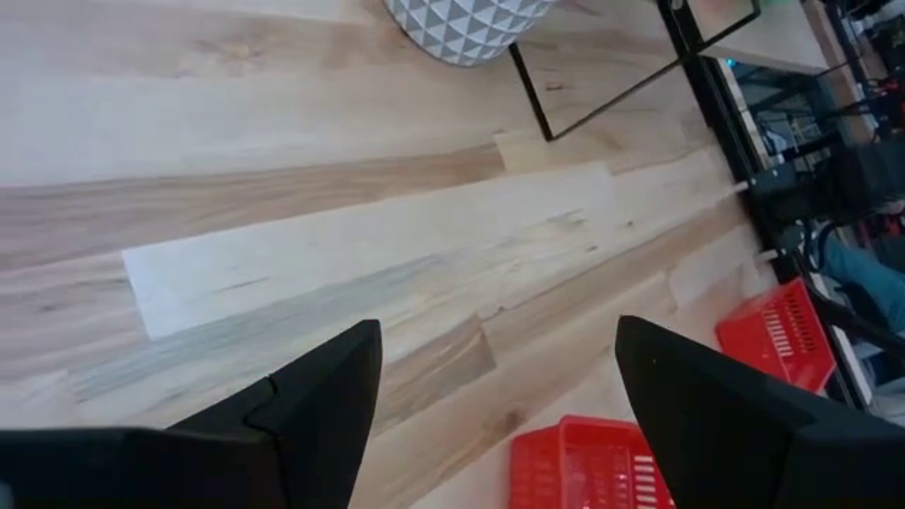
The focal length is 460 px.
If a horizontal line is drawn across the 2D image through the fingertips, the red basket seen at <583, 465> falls below it.
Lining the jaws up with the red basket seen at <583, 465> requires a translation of 8.4 centimeters to the right and 20.7 centimeters down.
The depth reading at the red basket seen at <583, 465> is 34.1 centimeters.
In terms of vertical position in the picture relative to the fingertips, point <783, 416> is further down.
